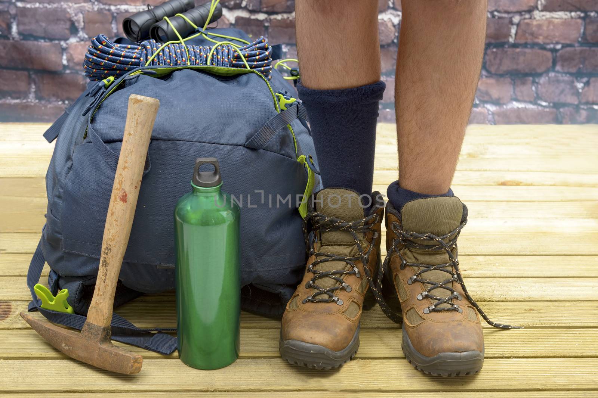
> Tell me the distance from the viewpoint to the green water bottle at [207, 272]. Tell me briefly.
I'd say 39.6 inches.
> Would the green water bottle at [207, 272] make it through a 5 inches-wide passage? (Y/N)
Y
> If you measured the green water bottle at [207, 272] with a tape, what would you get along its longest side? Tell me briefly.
It comes to about 9.9 inches.
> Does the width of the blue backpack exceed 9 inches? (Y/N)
Y
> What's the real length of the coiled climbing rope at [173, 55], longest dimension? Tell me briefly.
Approximately 10.8 inches.
